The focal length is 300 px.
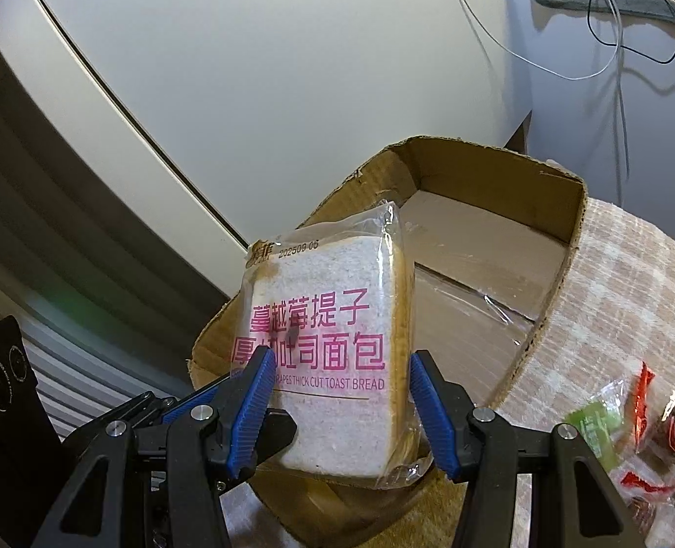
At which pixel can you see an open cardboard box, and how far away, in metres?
(494,273), 0.197 metres

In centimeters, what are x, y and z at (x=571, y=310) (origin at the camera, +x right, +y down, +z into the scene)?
(15.8, 2.4, 15.9)

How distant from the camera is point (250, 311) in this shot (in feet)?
0.45

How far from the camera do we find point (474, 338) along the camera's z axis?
0.583 ft

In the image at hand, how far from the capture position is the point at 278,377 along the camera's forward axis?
119mm

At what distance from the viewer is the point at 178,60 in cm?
14.3

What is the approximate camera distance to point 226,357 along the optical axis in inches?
8.43

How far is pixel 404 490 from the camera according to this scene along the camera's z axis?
140 mm

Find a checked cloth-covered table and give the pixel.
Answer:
(631, 312)

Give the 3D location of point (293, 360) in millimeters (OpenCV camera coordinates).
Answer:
(-18, 34, 116)

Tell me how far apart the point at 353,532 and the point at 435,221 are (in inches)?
9.61

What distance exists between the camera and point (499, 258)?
20.2 cm

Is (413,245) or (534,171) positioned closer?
(534,171)

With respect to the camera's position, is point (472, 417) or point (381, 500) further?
point (381, 500)

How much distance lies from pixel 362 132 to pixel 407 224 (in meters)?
0.10

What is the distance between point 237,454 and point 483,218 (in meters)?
0.24

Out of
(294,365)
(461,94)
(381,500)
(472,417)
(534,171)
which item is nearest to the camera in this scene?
(472,417)

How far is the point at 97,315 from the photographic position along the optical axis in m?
0.29

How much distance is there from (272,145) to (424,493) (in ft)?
0.86
